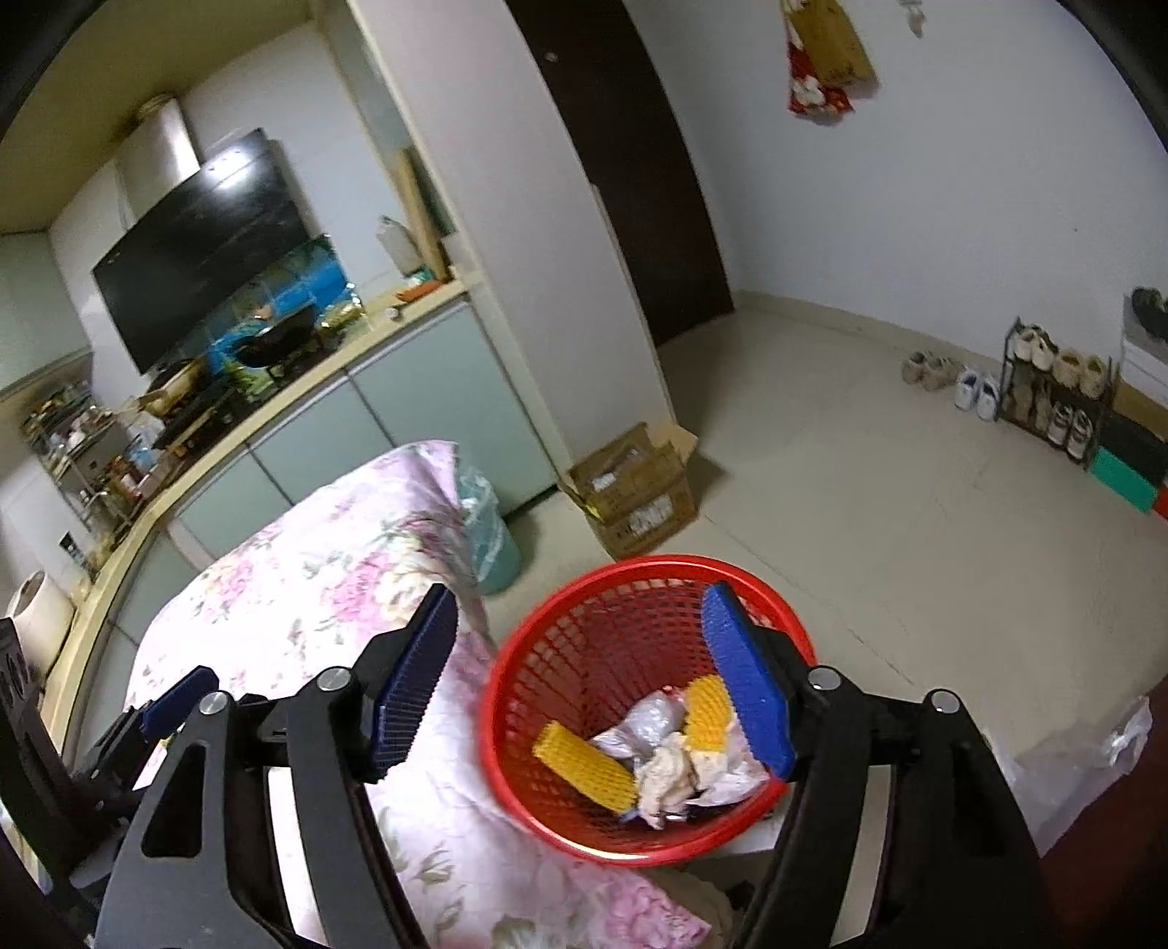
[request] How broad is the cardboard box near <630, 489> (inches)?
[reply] Around 13 in.
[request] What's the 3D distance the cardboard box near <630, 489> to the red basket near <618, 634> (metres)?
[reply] Around 0.76 m.
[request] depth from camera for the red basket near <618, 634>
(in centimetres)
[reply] Around 34 cm.
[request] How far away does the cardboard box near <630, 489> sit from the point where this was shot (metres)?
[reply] Around 1.08 m.
